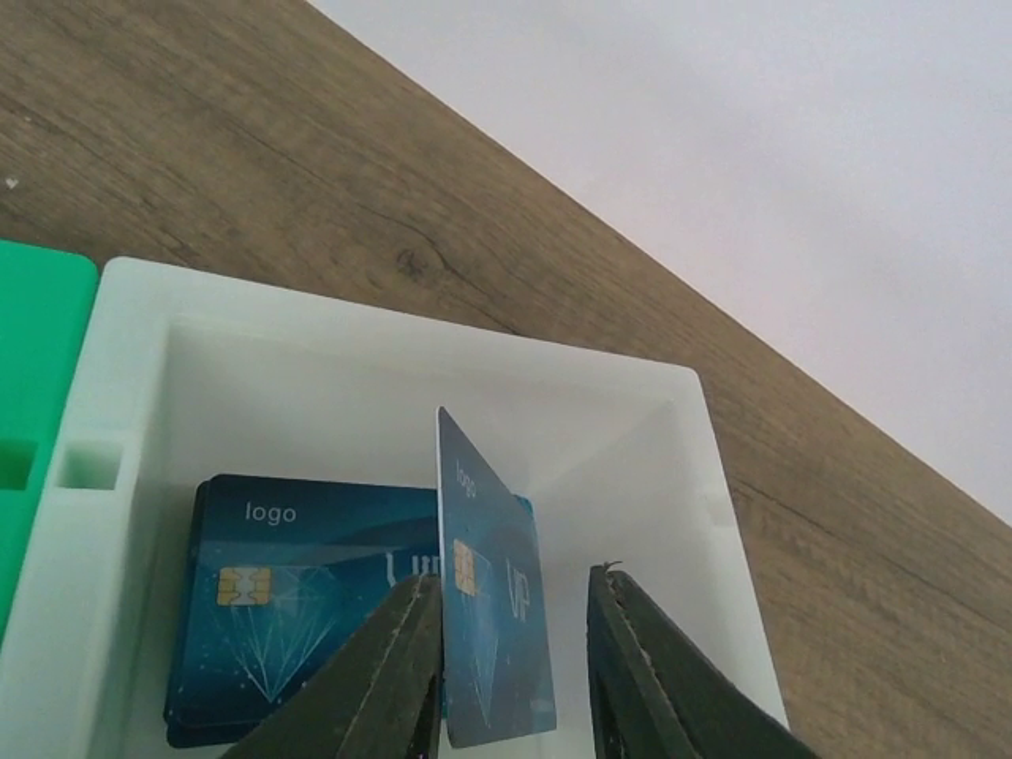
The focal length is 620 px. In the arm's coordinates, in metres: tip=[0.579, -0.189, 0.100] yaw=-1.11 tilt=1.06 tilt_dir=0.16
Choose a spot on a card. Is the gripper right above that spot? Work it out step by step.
Card: at (293, 560)
Going straight down, the gripper lands at: (368, 674)
Error right in the image ≈ -0.026 m
Error up in the image ≈ 0.023 m
Image right, in the arm's axes = (cos(yaw), sin(yaw)) = (cos(-1.11), sin(-1.11)) = (0.445, -0.896)
Image up, in the arm's axes = (-sin(yaw), cos(yaw)) = (0.896, 0.445)
Move = error right · image right + error up · image up = -0.026 · (0.445, -0.896) + 0.023 · (0.896, 0.445) = (0.009, 0.034) m
Target = tip + move = (0.579, -0.189) + (0.009, 0.034) = (0.588, -0.155) m
Distance to move = √(0.009² + 0.034²) = 0.035 m
Lined up (within 0.02 m)? 0.035 ≥ 0.02, so no
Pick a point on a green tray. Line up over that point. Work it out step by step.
Green tray: at (48, 285)
Going straight down, the gripper lands at: (368, 674)
Error right in the image ≈ -0.075 m
Error up in the image ≈ 0.042 m
Image right, in the arm's axes = (cos(yaw), sin(yaw)) = (cos(-1.11), sin(-1.11)) = (0.445, -0.896)
Image up, in the arm's axes = (-sin(yaw), cos(yaw)) = (0.896, 0.445)
Move = error right · image right + error up · image up = -0.075 · (0.445, -0.896) + 0.042 · (0.896, 0.445) = (0.004, 0.086) m
Target = tip + move = (0.579, -0.189) + (0.004, 0.086) = (0.583, -0.103) m
Distance to move = √(0.004² + 0.086²) = 0.086 m
Lined up before moving (within 0.02 m)? 0.086 ≥ 0.02, so no
